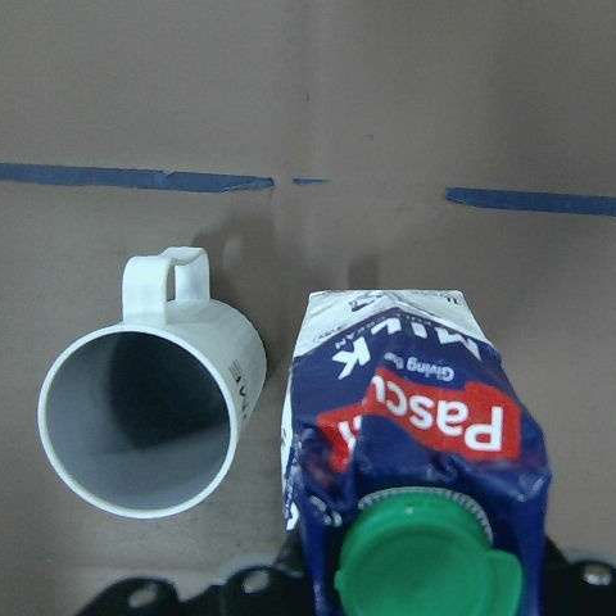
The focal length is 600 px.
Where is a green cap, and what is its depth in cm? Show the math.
Pixel: (419, 557)
Opposite edges: (342, 553), (510, 553)
Apparent size = 510 − 342 = 168 px
Actual size ≈ 3.4 cm
Depth = focal length × actual size ÷ apparent size = 600 × 3.4 ÷ 168 = 12.1 cm
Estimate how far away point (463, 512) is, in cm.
11.8
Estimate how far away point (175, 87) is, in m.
0.305
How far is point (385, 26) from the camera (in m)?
0.299
